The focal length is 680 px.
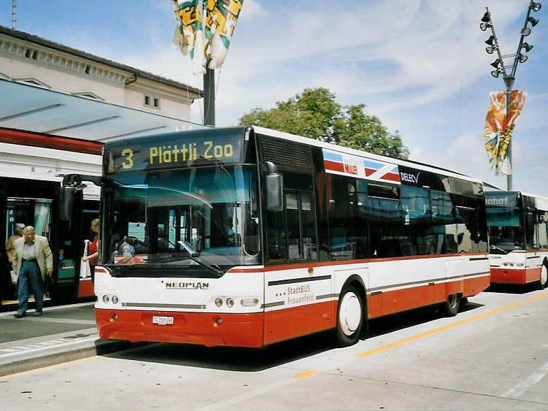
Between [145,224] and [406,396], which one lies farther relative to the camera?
[145,224]

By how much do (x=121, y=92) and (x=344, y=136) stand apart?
26.6 metres

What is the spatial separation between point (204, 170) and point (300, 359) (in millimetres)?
2841

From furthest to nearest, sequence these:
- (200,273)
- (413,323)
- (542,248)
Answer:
(542,248) → (413,323) → (200,273)

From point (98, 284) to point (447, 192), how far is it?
8.01m

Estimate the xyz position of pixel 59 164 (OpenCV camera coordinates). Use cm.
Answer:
(-444, -84, 1391)

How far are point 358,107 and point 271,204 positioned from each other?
51169 mm

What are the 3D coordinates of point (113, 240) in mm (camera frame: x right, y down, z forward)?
(-2078, 457, 8737)

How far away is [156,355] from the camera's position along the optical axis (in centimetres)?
932

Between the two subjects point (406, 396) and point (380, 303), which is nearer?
point (406, 396)

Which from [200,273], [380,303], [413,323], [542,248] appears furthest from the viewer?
[542,248]

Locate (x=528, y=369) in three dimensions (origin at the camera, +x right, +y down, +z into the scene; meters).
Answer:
(3.09, 1.99, 8.23)

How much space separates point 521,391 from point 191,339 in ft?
12.1

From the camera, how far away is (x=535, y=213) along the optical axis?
21035mm

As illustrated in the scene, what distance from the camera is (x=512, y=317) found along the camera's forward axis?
45.2ft

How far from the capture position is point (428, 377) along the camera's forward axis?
7.69 m

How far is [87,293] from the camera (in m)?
14.4

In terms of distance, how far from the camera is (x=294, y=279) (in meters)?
8.57

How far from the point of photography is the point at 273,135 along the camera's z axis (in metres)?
8.66

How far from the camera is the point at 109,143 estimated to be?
9.06m

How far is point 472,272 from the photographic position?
14848 millimetres

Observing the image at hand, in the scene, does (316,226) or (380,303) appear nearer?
(316,226)

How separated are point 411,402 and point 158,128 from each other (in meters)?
12.0
